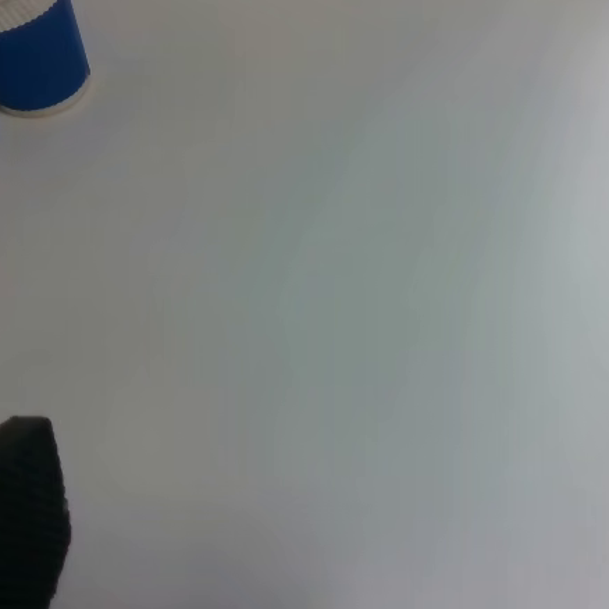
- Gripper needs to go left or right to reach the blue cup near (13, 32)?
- For the blue cup near (13, 32), it's left.
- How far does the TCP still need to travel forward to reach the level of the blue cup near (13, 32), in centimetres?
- Estimated 34.2 cm.
